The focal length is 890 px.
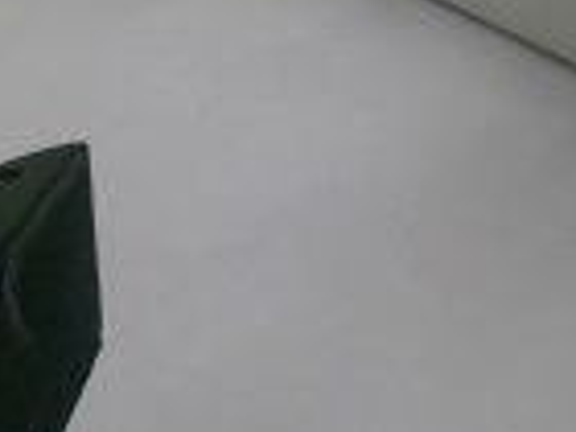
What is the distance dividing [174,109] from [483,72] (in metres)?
0.133

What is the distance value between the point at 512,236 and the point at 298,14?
5.35 inches

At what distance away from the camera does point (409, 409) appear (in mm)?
213

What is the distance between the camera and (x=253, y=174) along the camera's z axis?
27.0cm

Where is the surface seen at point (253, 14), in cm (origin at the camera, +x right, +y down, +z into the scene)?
(-1.4, -7.9, 34.8)

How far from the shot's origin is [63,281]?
0.090 m

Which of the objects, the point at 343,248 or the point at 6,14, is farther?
the point at 6,14

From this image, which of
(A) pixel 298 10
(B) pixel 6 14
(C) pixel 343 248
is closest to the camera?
(C) pixel 343 248

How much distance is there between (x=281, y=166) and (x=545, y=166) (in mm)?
96

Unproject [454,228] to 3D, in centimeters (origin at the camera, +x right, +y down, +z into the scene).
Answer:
(5.1, 0.4, 27.1)

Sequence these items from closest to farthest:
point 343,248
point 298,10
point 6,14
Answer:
point 343,248, point 6,14, point 298,10

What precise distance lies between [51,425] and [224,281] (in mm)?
146

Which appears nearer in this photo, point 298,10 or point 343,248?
point 343,248

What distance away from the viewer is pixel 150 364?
0.682 ft

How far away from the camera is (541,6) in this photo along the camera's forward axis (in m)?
0.364

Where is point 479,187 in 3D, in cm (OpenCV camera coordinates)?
(6.3, -1.0, 29.0)

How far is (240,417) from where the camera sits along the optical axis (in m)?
0.202

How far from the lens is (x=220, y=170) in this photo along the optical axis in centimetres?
26.8

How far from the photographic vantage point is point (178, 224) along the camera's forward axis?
0.246m

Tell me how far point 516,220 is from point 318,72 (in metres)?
0.092

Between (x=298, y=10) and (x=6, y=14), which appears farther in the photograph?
(x=298, y=10)

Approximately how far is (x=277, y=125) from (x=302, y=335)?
0.296 ft

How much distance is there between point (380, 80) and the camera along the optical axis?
1.082ft
